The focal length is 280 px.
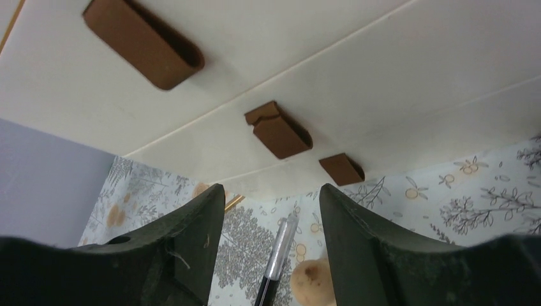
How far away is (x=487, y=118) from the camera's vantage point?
153mm

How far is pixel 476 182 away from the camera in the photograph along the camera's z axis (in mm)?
186

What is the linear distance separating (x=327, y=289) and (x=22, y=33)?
0.675 feet

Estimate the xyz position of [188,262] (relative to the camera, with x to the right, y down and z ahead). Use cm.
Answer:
(-2.7, 3.4, 8.8)

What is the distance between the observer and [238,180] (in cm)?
23.9

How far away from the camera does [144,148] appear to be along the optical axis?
18.2cm

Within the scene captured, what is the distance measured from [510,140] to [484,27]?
116mm

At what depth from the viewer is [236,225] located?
0.317 meters

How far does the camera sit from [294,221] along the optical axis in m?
0.264

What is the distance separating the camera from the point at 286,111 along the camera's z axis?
0.141m

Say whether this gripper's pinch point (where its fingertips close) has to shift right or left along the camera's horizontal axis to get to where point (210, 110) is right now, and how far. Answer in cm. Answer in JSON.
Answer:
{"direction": "left", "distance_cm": 3.1}

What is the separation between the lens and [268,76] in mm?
118

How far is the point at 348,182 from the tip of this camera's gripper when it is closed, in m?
0.084

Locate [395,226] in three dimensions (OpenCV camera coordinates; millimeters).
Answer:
(38, 22, 86)

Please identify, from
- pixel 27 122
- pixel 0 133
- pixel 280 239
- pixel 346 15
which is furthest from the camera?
pixel 0 133

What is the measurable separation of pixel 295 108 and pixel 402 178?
12.8cm

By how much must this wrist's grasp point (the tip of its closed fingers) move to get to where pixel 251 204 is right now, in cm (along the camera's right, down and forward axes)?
(-2.4, 3.6, 16.5)

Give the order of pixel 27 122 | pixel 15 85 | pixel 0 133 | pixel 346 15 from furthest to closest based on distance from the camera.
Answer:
pixel 0 133 > pixel 27 122 > pixel 15 85 > pixel 346 15

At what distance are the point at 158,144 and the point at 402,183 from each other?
18.3 cm

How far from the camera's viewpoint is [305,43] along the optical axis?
0.102m

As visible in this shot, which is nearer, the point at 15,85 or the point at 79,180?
the point at 15,85

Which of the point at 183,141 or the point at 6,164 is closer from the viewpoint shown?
the point at 183,141

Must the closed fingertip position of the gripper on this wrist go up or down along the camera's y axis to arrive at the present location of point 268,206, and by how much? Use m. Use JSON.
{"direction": "down", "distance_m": 0.035}

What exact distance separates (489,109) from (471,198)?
70 mm

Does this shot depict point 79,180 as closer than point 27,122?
No

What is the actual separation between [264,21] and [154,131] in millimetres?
100

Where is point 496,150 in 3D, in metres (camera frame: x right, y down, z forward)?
(0.151, -0.004, 0.185)
